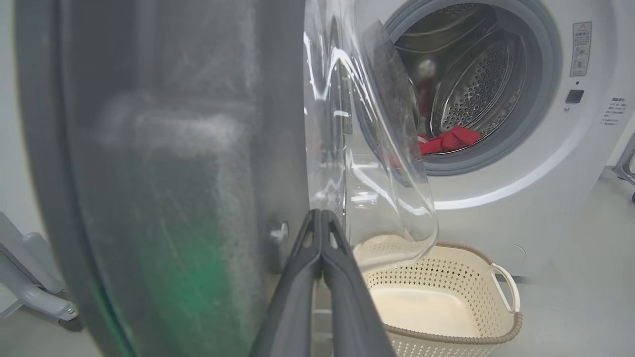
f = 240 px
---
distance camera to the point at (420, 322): 20.0in
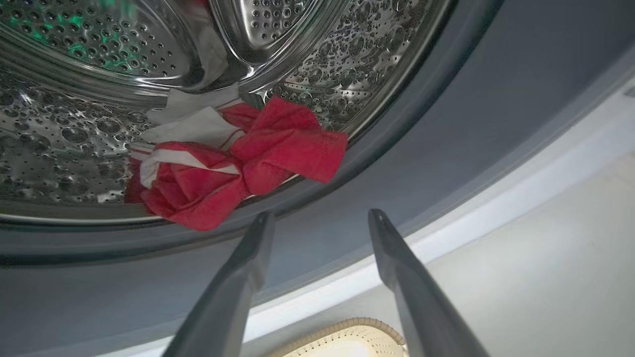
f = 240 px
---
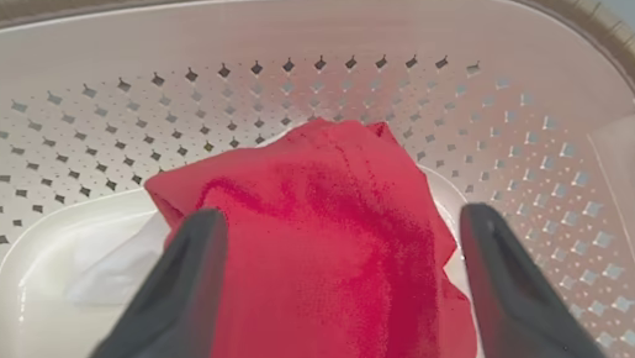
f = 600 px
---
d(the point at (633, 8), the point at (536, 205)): 6.0in
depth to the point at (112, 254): 10.3in
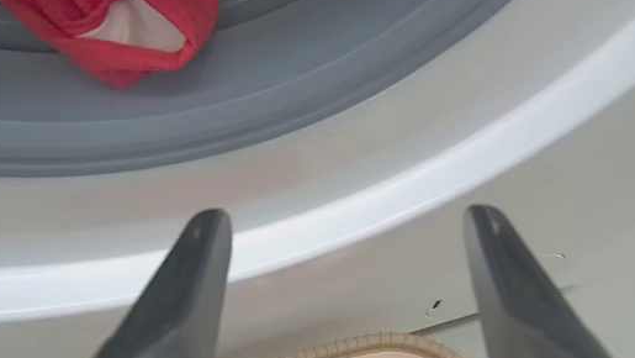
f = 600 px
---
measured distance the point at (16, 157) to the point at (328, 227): 5.1in
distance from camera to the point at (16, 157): 7.2in
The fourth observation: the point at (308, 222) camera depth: 10.5in
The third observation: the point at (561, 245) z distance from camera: 7.7in
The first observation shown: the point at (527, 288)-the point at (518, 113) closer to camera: The point at (518, 113)
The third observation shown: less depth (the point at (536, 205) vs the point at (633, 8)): The point at (536, 205)
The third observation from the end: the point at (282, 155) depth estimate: 5.0in
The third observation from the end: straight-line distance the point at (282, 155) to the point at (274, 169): 0.3in
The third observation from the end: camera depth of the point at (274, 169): 5.1in
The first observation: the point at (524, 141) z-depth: 16.1in
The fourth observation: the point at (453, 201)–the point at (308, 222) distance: 2.5in
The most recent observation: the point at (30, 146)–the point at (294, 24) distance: 3.6in
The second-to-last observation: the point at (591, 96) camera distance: 7.1in
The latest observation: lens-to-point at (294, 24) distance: 7.9in
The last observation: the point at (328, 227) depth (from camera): 10.5in
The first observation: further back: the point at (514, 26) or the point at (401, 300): The point at (401, 300)
